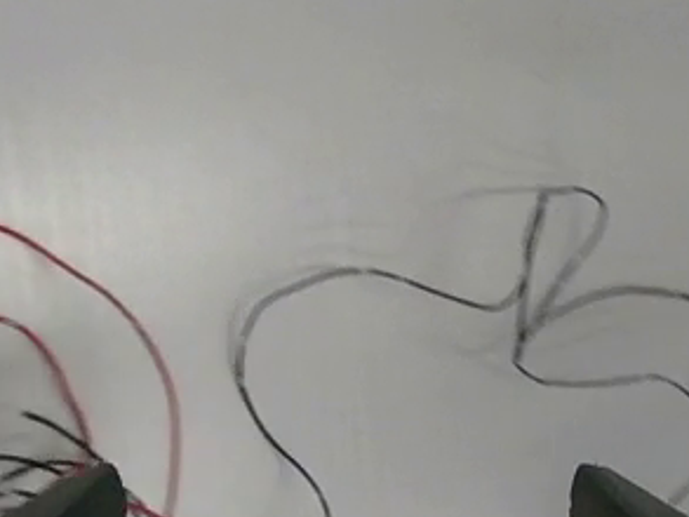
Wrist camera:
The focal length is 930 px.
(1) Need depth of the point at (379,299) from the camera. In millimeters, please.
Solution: approx. 310 millimeters
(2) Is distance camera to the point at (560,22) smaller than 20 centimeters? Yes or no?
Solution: no
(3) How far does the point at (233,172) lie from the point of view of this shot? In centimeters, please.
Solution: approx. 27.6 centimeters
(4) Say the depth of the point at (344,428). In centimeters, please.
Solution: approx. 30.5 centimeters
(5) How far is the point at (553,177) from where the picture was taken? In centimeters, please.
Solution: approx. 35.7 centimeters
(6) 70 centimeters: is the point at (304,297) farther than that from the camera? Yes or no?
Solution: no
